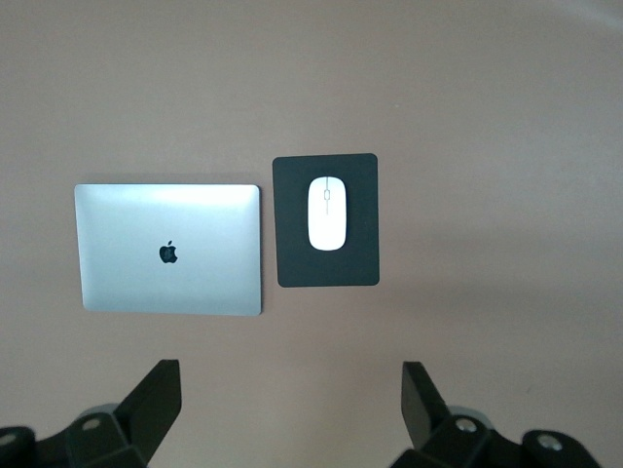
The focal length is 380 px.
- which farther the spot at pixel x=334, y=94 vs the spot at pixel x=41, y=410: spot at pixel x=41, y=410
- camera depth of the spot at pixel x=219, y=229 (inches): 23.7
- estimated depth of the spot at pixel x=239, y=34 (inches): 22.6
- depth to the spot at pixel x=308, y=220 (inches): 23.2
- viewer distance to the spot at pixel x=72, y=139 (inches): 23.9
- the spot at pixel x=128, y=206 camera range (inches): 23.9
